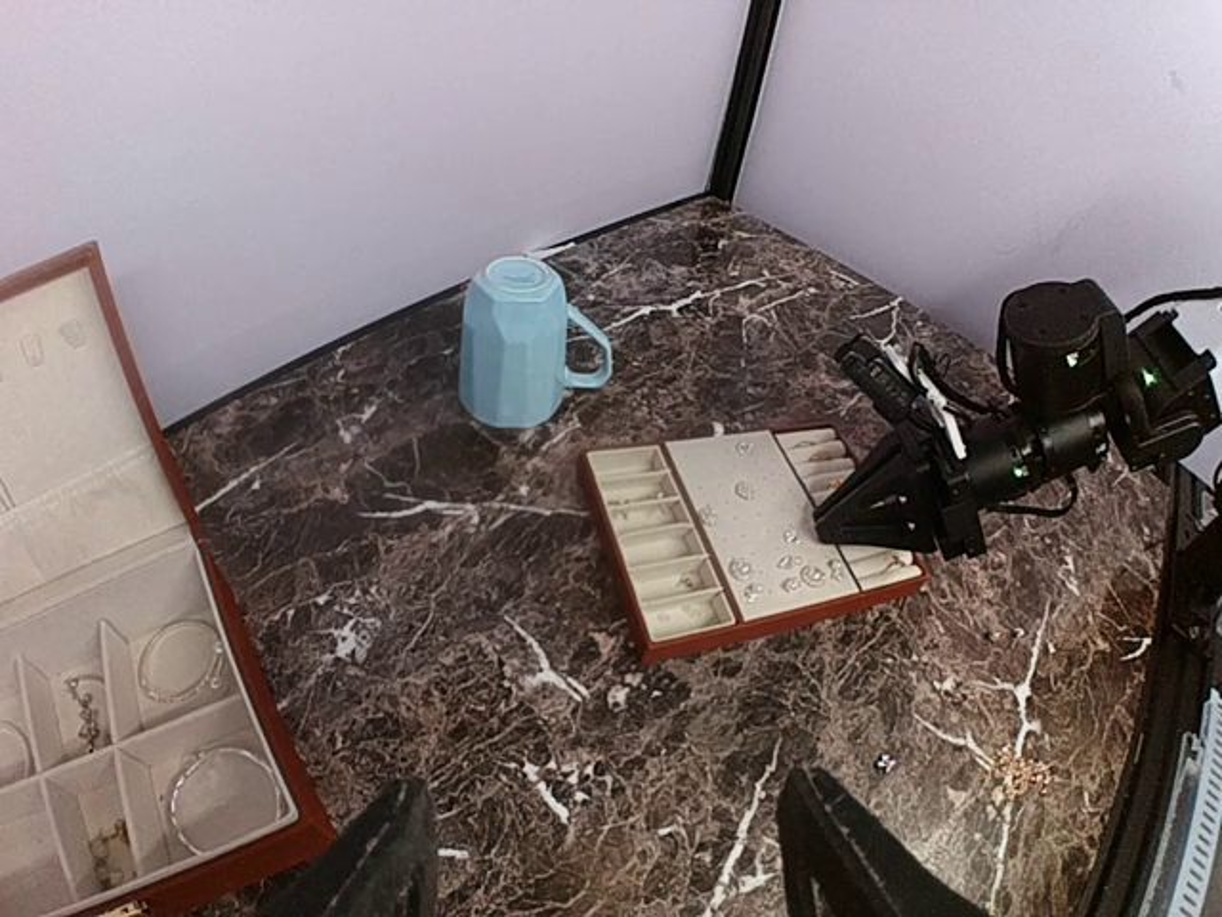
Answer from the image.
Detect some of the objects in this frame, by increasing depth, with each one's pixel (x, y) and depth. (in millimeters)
- bracelet: [90, 730], 281 mm
- bracelet: [193, 763], 282 mm
- brown jewelry box: [102, 545], 296 mm
- bracelet: [212, 677], 320 mm
- brown jewelry box: [711, 543], 412 mm
- light blue mug: [518, 312], 425 mm

